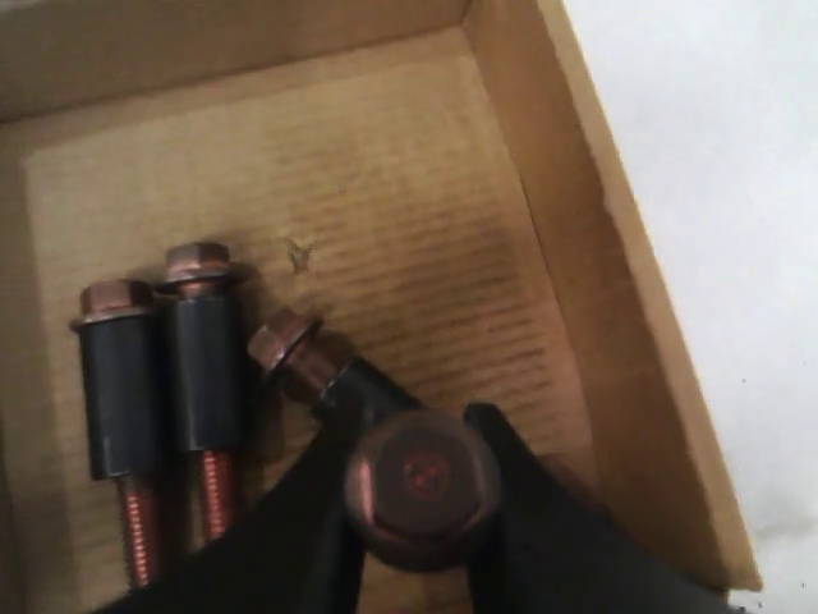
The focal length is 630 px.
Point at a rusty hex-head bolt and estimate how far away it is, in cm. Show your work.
Location: (422, 489)
Edges: (353, 458), (488, 523)
Apparent span = sqrt((488 - 353)^2 + (523 - 458)^2) = 150 px
Actual span ≈ 1.9 cm
Distance = focal length * actual span / apparent span = 630 * 1.9 / 150 = 8.0 cm
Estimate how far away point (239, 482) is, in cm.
14.6
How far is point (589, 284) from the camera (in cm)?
14.3
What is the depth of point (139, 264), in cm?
16.5
